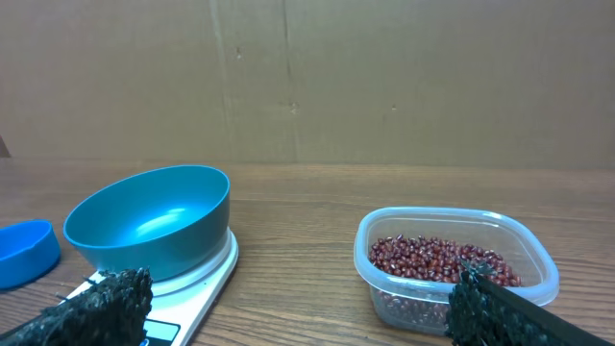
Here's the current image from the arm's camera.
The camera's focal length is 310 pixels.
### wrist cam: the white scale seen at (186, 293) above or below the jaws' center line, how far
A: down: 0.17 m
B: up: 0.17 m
A

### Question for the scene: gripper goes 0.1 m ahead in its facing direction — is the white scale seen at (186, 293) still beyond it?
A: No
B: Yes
B

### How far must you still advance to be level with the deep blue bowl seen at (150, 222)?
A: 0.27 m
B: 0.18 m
A

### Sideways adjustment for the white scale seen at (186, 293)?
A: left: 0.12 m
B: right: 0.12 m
A

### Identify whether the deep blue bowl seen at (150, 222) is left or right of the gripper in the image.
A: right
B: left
B

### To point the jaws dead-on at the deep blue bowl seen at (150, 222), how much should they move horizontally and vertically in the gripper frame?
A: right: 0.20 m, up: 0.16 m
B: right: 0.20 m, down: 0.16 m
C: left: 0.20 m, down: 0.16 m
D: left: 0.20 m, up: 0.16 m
C

